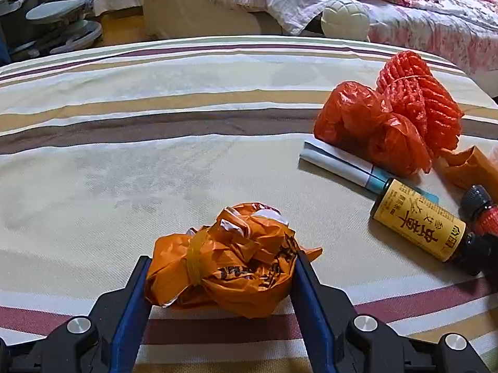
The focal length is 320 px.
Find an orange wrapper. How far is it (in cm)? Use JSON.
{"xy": [238, 265], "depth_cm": 9.9}
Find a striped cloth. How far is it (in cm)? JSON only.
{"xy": [18, 201], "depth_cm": 17.1}
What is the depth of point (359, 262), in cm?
14.1
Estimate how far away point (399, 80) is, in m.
0.191
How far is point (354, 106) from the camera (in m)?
0.166
